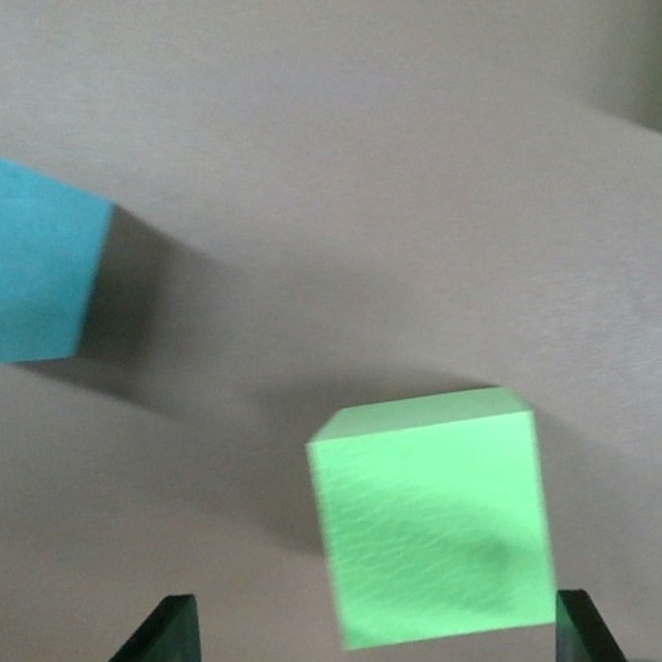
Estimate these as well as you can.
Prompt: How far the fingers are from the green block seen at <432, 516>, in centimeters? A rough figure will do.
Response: Approx. 3 centimeters.

